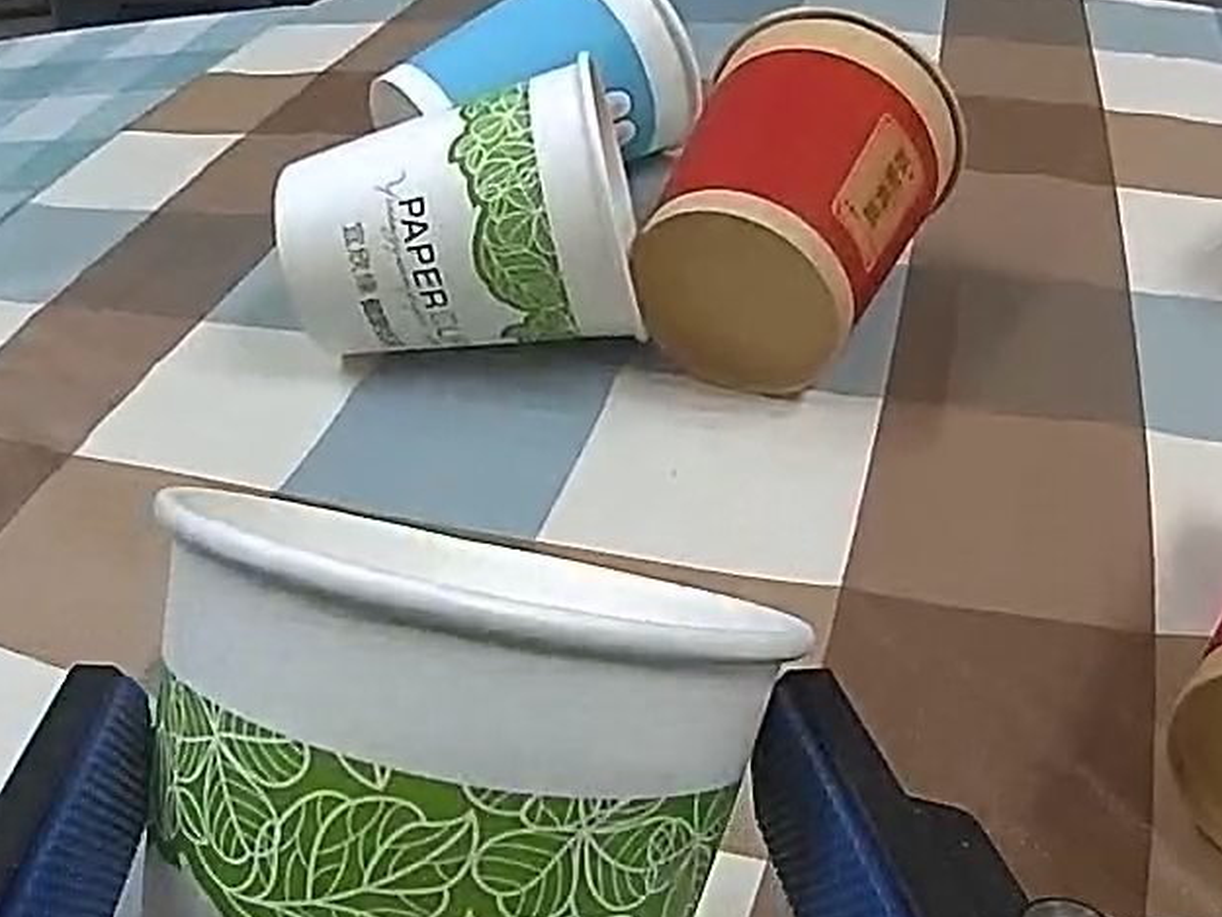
Query: To guide a person at the camera from the red paper cup near column 824, row 147 to the white-green cup near column 466, row 227, do I say go right or left?
Result: left
Query: Of the right or left border of the picture, which does the red paper cup near column 824, row 147 sit away from?
Result: left
